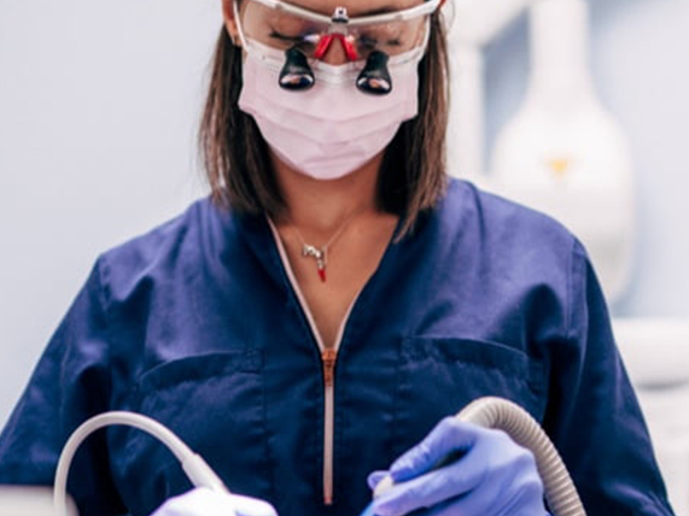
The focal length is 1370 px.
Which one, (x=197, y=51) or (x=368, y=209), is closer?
(x=368, y=209)

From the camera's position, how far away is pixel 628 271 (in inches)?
84.2

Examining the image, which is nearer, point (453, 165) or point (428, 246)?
point (428, 246)

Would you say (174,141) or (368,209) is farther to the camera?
(174,141)

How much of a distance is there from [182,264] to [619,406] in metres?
0.48

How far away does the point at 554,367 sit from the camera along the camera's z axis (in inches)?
55.1

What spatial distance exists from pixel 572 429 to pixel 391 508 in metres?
0.32

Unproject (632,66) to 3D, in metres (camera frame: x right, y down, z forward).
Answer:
(0.46, -0.31, 2.21)

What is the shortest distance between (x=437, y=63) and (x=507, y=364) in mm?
341

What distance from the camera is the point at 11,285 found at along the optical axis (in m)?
2.27

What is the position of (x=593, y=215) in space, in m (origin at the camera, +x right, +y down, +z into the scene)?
(0.38, -0.06, 2.08)

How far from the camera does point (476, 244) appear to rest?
1.43 metres

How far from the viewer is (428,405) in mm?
1341

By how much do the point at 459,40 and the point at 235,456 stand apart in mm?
1009

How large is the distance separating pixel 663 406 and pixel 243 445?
89cm

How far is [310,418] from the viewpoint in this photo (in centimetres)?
134

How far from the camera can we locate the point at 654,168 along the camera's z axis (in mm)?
2196

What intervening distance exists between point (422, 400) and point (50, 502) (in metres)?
0.39

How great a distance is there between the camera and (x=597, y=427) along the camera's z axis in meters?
1.38

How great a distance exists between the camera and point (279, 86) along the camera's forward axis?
1.36 meters

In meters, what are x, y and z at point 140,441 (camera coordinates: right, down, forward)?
(-0.20, 0.18, 1.37)
